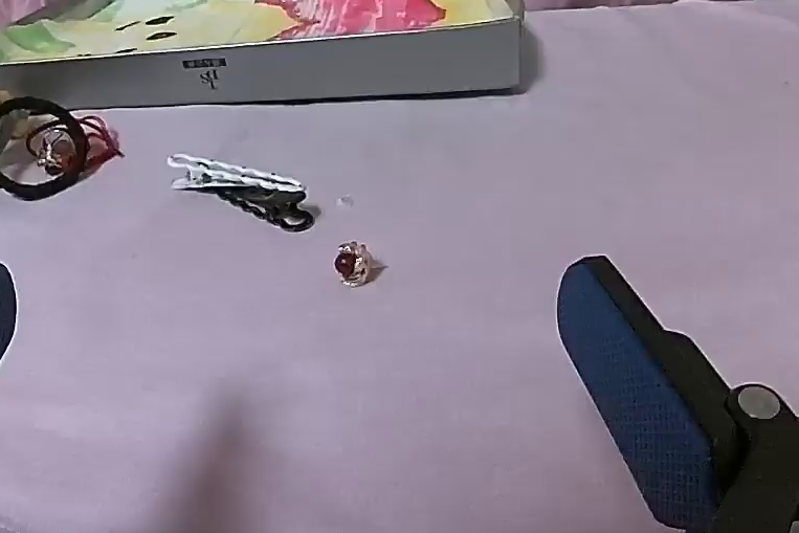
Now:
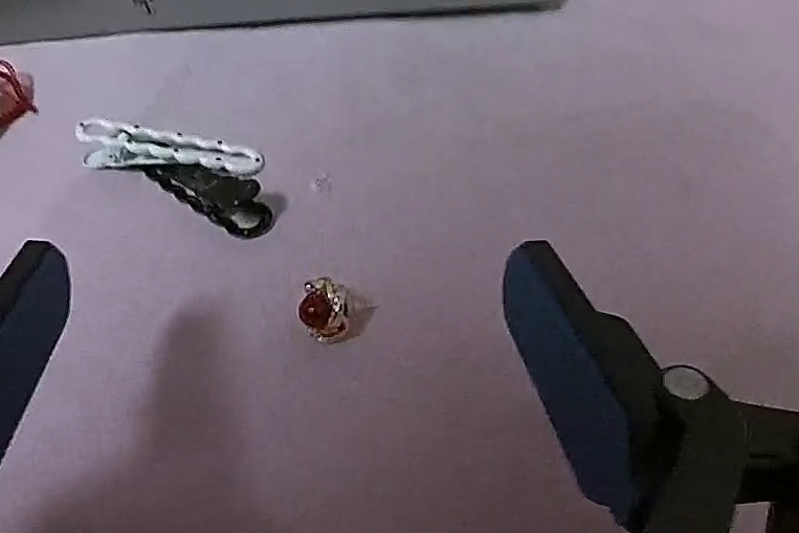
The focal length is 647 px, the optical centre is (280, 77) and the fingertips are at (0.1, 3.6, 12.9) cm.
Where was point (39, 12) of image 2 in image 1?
[121, 83]
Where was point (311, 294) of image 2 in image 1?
[343, 252]
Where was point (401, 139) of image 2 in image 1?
[403, 175]
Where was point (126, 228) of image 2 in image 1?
[204, 226]
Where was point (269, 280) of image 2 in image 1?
[311, 253]
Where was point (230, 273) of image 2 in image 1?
[283, 250]
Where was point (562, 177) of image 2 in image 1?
[528, 202]
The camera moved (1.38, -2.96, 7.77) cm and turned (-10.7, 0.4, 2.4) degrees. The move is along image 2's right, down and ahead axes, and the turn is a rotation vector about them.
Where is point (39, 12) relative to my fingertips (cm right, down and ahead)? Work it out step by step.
Same point in image 1: (121, 83)
Lens distortion: too large to triangulate
Estimated depth: about 26.4 cm
Right of the camera: about -10.4 cm
Down from the camera: about -2.8 cm
Offset = (right, down, depth) - fingertips = (-10.4, -2.8, 26.4) - (0.1, 3.6, 12.9) = (-10.5, -6.4, 13.5) cm
Is that point where the fingertips would close? no
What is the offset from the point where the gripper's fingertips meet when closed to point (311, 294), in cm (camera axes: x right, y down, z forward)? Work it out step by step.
Same point in image 1: (343, 252)
Lens distortion: small
Corrected for the turn = (343, 252) rotated by (10.7, -0.4, -2.4) degrees = (341, 125)
Disparity in y = 125 - 294 = -169 px
Pixels from centre = 125 - 77 = 48 px
Depth = (focal length * move down - pixels from centre * move ahead) / disparity = (647 * (-2.96) - 48 * 7.77) / (-169) = (-1915.12 - 372.96) / (-169) = -2288.08 / (-169) = 13.5 cm
Right of the camera: about 0.7 cm
Down from the camera: about 4.8 cm
Offset = (right, down, depth) - fingertips = (0.7, 4.8, 13.5) - (0.1, 3.6, 12.9) = (0.6, 1.2, 0.6) cm
Is that point where the fingertips would close? maybe
